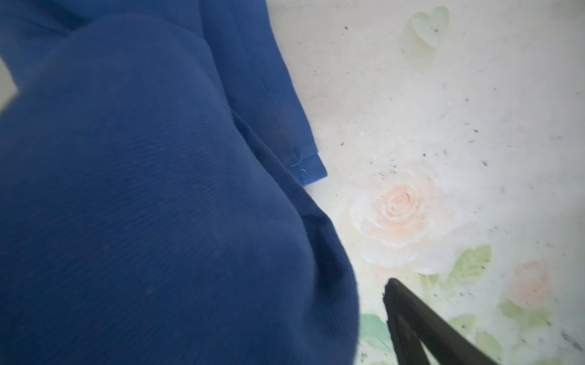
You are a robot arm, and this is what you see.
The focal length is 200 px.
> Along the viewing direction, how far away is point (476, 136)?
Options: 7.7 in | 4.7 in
7.7 in
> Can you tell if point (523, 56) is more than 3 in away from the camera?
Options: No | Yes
Yes
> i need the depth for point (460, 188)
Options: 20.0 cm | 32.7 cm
20.0 cm
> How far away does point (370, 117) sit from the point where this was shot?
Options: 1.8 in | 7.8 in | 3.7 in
7.8 in
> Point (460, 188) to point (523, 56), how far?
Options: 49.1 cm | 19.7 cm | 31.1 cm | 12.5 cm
12.5 cm
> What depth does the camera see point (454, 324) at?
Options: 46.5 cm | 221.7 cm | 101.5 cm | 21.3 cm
21.3 cm
